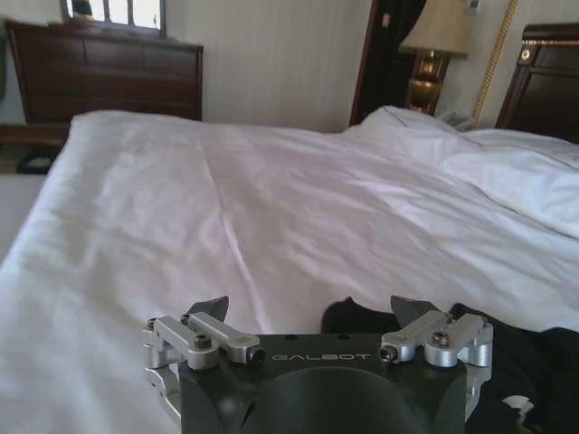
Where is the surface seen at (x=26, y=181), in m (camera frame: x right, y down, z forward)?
(-0.807, -0.125, 1.079)

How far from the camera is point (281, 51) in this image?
10.427 feet

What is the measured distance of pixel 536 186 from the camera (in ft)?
2.781

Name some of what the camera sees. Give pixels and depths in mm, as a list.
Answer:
- black cloth (534, 371): 338 mm

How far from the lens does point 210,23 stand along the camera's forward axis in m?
2.887

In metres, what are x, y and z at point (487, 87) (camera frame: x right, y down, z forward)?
(1.193, -0.822, 2.153)

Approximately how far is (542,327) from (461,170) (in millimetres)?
661

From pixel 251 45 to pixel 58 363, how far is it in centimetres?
321.2

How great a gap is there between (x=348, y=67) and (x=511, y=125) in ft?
6.165

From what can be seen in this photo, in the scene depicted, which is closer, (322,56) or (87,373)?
(87,373)

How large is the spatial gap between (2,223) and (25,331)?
2.173ft

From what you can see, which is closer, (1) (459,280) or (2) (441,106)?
(1) (459,280)

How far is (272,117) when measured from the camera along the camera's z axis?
3408 millimetres

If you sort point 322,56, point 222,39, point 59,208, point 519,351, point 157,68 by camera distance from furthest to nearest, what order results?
1. point 322,56
2. point 222,39
3. point 157,68
4. point 59,208
5. point 519,351

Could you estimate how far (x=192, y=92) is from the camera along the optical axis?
2623mm

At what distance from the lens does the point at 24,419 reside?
26.8 centimetres

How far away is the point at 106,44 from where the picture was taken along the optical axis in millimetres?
2318

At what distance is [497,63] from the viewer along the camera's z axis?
2083mm
